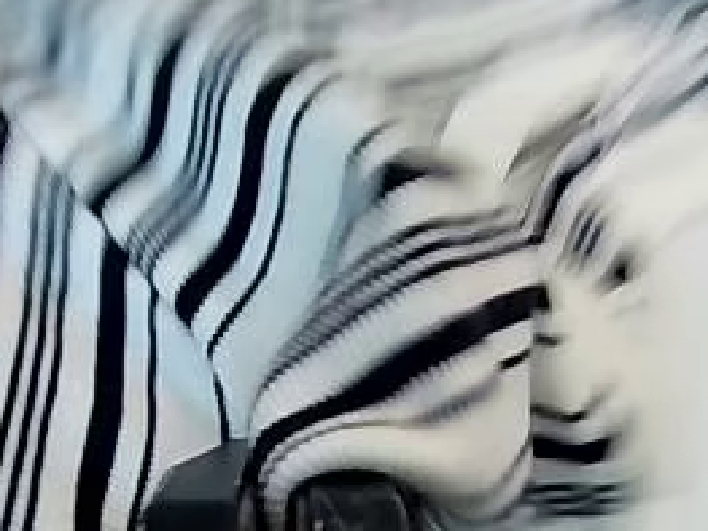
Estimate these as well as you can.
The surface at [146, 327] vs the surface at [292, 381]: is the first one nearer the camera?
No.
distance from the surface at [84, 82] to the surface at [146, 327], in m?
Roughly 0.053 m.
Tell me which of the surface at [84, 82] and the surface at [90, 289] sits nearer to the lens.
The surface at [90, 289].
Distance of the surface at [20, 187] from the lens, in m?
Roughly 0.137 m.
